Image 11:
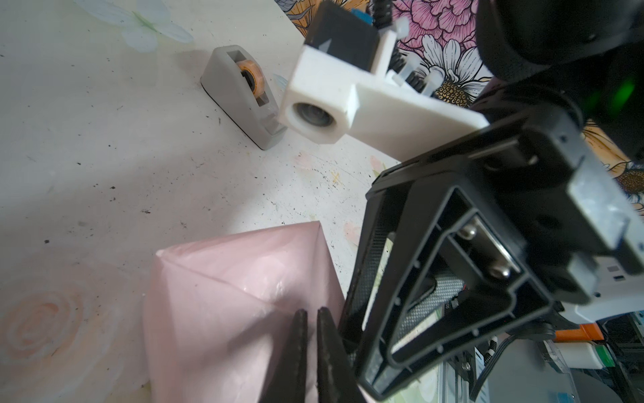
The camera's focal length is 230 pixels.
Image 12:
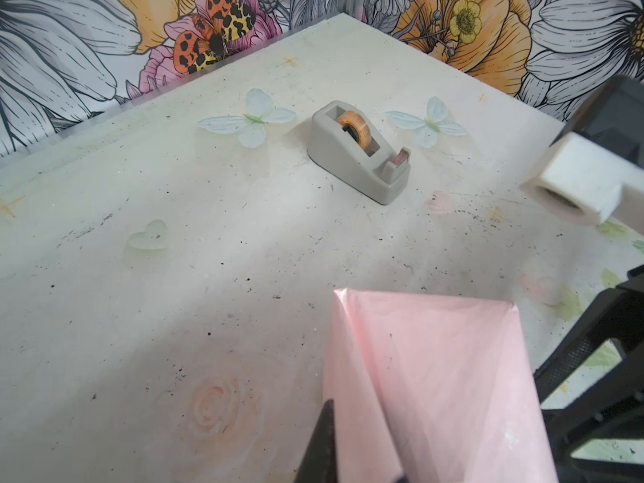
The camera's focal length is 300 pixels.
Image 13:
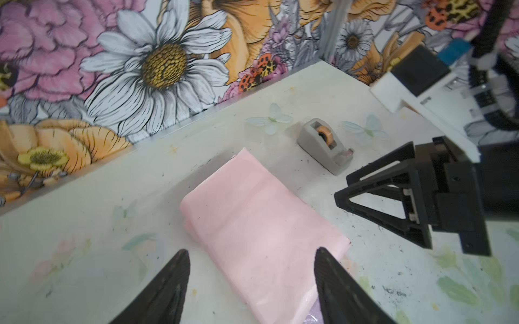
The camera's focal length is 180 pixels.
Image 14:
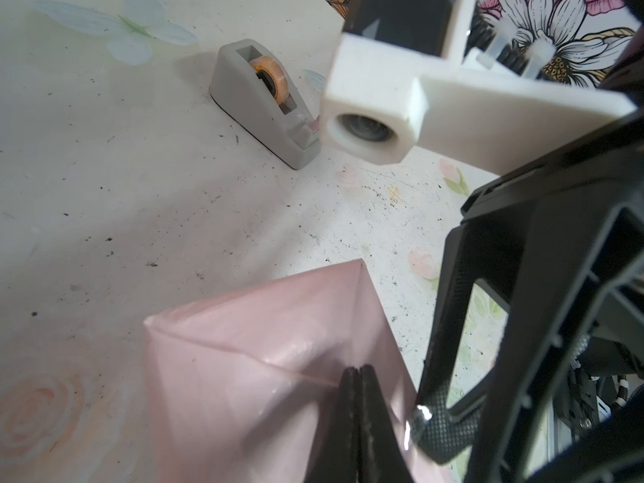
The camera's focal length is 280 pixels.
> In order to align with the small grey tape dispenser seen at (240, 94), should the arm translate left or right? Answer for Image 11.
Left.
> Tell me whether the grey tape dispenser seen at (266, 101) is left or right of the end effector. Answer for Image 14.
Left.
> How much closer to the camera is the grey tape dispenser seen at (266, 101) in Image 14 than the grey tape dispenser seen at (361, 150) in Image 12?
54 mm.
